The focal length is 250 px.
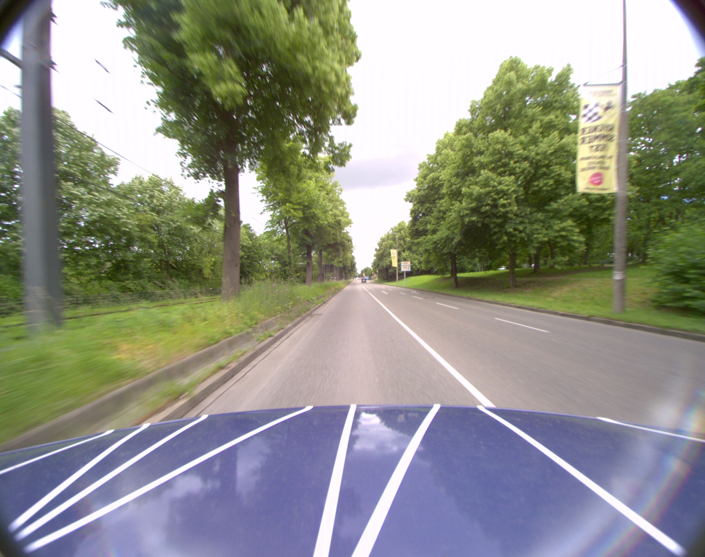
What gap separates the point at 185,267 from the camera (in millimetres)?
33813

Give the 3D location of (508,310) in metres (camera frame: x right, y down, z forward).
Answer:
(7.36, 1.40, 11.79)

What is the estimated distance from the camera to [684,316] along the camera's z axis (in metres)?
7.93

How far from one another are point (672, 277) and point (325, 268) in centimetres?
3190

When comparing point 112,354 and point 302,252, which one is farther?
point 302,252

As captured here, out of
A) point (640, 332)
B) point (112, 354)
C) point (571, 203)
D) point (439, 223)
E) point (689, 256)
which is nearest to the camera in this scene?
point (112, 354)

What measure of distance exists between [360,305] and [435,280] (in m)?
27.0

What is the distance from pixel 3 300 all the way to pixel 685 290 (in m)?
28.8

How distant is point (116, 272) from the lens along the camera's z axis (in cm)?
2185

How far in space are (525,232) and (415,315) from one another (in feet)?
32.6

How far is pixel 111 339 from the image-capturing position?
4.55 metres

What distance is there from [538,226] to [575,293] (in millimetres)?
4081

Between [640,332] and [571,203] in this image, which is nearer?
[640,332]

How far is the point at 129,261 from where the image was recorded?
22.1m

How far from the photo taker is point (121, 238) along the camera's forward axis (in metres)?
22.4

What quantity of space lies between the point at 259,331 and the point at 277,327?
1.96 feet

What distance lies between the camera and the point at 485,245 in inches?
831

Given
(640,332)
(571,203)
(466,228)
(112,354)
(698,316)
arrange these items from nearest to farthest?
(112,354)
(640,332)
(698,316)
(571,203)
(466,228)

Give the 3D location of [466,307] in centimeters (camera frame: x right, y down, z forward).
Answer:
(587, 137, 1290)

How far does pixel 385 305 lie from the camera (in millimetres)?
14403

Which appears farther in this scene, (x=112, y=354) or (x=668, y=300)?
(x=668, y=300)

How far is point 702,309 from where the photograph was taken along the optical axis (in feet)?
22.7

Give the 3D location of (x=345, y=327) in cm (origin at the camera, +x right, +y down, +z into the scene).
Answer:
(-30, 160, 864)
